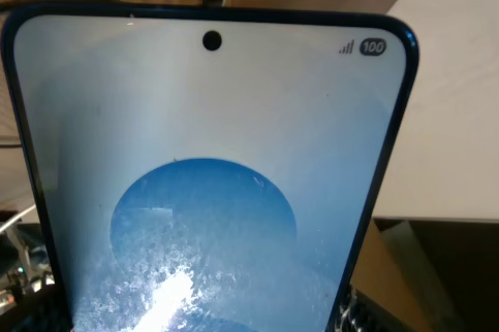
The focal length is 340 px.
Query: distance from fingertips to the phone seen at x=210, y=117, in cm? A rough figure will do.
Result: About 6 cm straight-line.
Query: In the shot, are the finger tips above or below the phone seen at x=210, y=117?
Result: The finger tips appear below the phone seen at x=210, y=117 in the shot.
